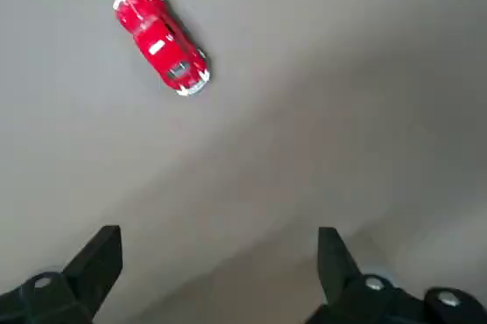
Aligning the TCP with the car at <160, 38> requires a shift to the left.
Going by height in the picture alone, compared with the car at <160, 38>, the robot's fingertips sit lower.
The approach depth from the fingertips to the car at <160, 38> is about 168 mm.
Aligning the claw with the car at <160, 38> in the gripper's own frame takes 67 mm to the left and 106 mm up.
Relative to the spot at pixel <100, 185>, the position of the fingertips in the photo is lower.
